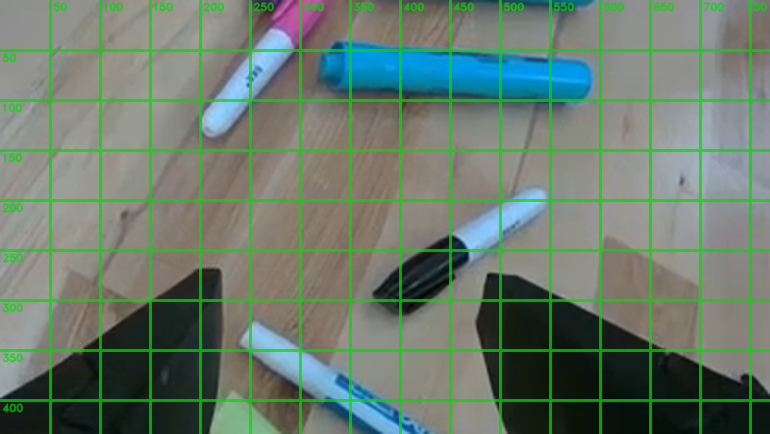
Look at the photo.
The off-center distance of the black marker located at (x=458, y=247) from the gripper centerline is 1.8 inches right.
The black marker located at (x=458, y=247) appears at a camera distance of 9.1 inches.
